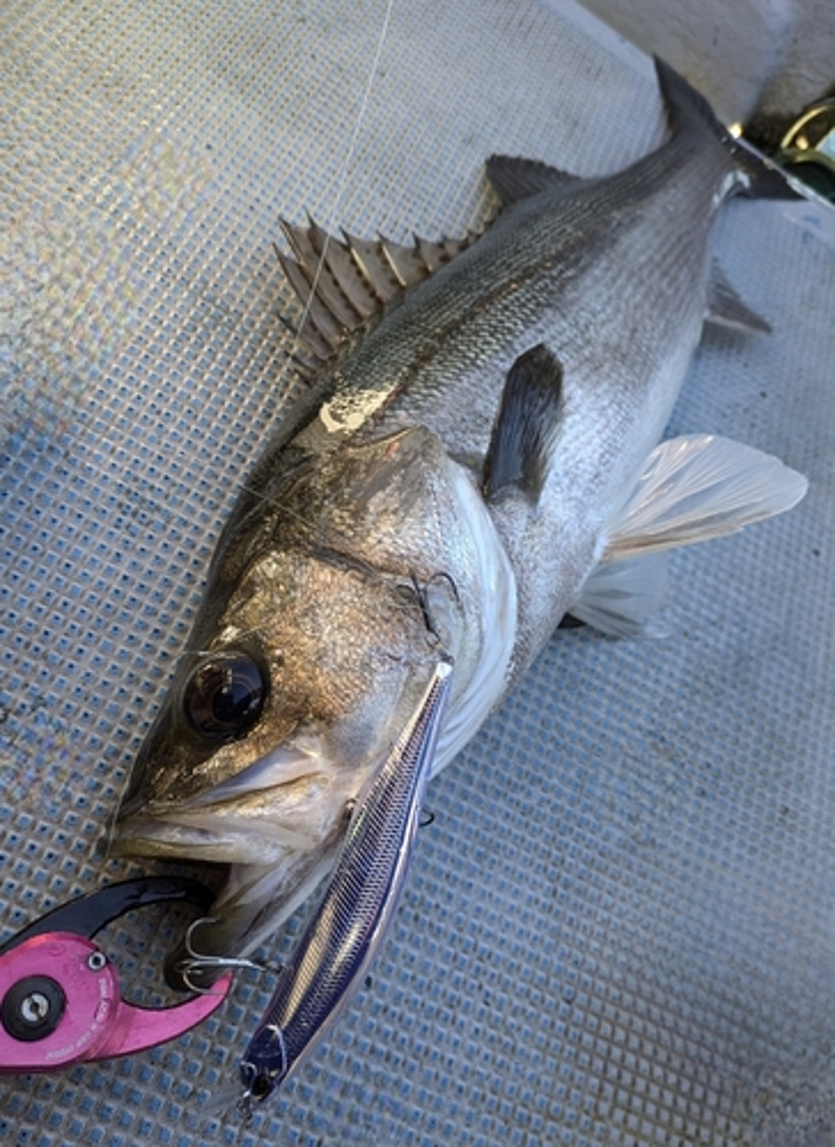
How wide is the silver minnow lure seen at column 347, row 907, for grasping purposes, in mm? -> 18 millimetres
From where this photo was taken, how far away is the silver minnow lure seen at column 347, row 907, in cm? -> 33.3 centimetres
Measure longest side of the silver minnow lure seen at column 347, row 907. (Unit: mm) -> 125 millimetres
